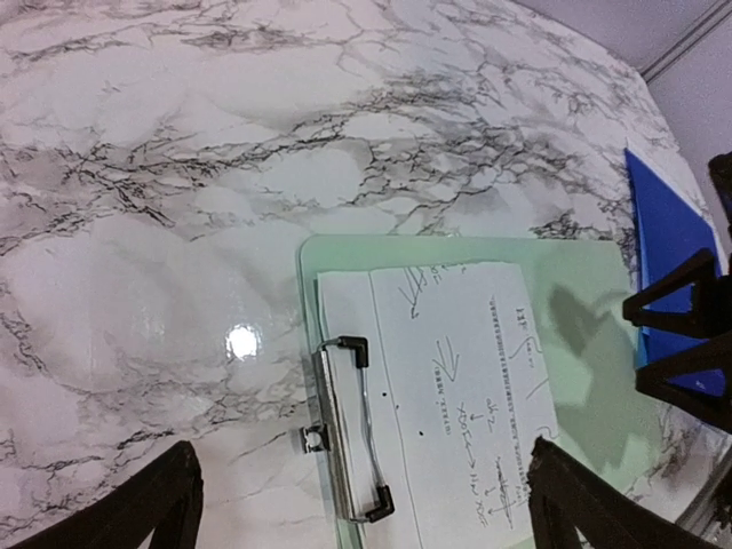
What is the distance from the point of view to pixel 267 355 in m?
0.190

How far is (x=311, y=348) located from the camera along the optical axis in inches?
7.84

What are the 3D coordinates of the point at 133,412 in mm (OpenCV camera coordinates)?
(-110, 69, 156)

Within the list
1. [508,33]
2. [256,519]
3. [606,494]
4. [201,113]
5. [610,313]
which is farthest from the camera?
[508,33]

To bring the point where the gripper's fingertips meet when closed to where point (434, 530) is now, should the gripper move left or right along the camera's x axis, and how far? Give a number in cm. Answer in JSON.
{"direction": "right", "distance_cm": 4.0}

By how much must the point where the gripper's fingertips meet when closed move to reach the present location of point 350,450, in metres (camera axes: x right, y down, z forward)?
(-0.007, 0.039, 0.091)

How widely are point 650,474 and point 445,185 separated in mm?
320

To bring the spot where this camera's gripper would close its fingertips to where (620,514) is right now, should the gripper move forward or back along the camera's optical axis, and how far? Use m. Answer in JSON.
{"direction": "back", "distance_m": 0.038}

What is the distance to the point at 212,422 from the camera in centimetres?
16.9

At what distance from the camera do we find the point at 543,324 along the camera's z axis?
26.0 centimetres

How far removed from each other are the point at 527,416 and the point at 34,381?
0.289 metres

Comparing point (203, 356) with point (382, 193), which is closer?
point (203, 356)

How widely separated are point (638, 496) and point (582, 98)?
46.0cm

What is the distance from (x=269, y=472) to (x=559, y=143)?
0.384 metres

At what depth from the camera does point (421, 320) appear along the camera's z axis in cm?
22.6

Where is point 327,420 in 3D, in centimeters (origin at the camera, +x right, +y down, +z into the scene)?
(-1.8, 7.6, 18.4)

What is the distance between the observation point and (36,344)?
0.481 feet

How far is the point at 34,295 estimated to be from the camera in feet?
0.504

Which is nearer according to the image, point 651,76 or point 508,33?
point 508,33

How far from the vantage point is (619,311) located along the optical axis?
300 millimetres

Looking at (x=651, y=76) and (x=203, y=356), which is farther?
(x=651, y=76)

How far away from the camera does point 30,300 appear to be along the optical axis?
5.98 inches

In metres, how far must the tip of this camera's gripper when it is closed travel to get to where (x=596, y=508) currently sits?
0.058

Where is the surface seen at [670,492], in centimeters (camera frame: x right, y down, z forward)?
(30.6, 22.2, 25.8)

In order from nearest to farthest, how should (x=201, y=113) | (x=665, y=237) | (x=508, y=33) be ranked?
(x=201, y=113) → (x=665, y=237) → (x=508, y=33)

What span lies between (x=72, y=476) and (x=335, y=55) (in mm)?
332

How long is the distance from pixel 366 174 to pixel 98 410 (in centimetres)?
20.9
